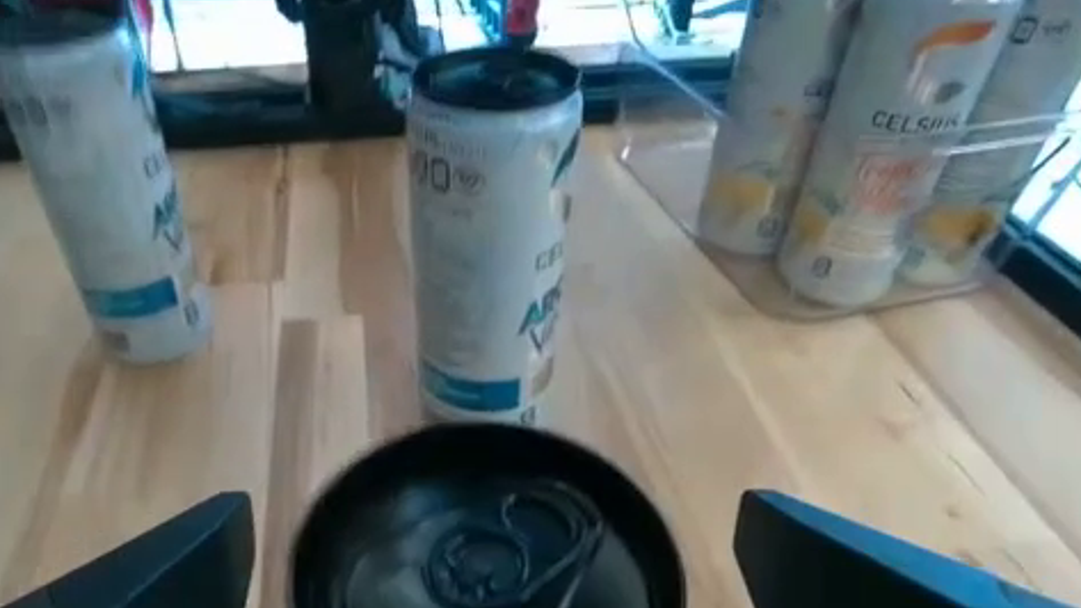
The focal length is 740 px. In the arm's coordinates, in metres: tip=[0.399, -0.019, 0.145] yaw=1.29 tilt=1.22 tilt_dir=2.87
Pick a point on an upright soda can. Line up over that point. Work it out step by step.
Upright soda can: pixel (485, 581)
Where the gripper would land: (505, 518)
Gap right in the image ≈ -0.004 m
Gap up in the image ≈ -0.013 m
Image right, in the arm's axes = (cos(yaw), sin(yaw)) = (cos(1.29), sin(1.29)) = (0.277, 0.961)
Image up, in the arm's axes = (-sin(yaw), cos(yaw)) = (-0.961, 0.277)
Move = gap right · image right + gap up · image up = -0.004 · (0.277, 0.961) + (-0.013) · (-0.961, 0.277) = (0.011, -0.007) m
Goal = tip + move = (0.399, -0.019) + (0.011, -0.007) = (0.410, -0.026) m
Distance to move = √(0.011² + (-0.007)²) = 0.013 m
Lined up to begin with (within 0.02 m)? 0.013 < 0.02, so yes
